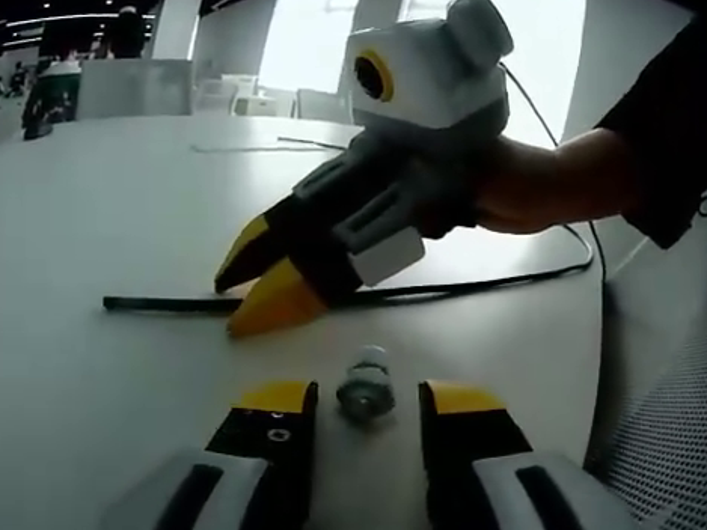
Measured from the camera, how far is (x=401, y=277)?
0.791 ft

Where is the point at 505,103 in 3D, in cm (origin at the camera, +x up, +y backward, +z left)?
(8.3, -13.7, -7.9)

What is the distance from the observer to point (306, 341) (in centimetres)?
16.2

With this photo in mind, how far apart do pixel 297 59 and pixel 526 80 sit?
116.11 inches

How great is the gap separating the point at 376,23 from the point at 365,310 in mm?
3563

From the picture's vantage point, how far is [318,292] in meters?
0.149

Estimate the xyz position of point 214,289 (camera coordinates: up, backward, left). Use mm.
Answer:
(-16, -180, 83)

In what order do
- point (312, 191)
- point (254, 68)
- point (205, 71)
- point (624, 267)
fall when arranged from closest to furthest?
point (312, 191) → point (624, 267) → point (254, 68) → point (205, 71)

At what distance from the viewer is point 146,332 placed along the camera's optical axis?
135 mm

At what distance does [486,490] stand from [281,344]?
4.84 inches

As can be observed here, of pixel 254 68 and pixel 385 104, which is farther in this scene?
pixel 254 68

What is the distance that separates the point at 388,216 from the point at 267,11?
541.0 centimetres

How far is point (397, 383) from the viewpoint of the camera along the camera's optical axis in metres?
0.148

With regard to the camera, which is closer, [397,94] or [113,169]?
[397,94]

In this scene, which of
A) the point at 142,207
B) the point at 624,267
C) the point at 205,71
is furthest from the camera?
the point at 205,71

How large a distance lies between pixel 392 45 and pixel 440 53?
2.2cm

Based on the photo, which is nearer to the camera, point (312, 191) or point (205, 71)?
point (312, 191)

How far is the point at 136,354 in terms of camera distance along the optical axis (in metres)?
0.121

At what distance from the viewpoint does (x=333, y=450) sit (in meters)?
0.109

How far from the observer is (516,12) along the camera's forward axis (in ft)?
5.843

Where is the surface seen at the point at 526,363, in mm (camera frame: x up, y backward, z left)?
(-64, -173, -108)

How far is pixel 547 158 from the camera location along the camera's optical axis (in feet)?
0.518

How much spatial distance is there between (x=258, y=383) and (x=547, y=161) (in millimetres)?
195
